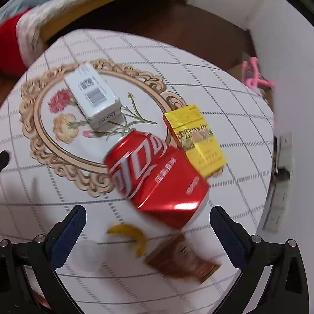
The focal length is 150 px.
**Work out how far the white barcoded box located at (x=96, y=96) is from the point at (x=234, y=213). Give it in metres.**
0.257 m

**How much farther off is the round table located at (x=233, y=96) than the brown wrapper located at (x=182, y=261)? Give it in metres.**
0.080 m

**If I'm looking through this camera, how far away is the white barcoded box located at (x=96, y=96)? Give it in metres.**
0.168 m

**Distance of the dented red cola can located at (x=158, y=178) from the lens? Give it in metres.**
0.143 m

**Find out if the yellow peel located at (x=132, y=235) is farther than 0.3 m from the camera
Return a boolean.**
False

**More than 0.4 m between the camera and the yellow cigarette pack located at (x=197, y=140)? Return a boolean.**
False

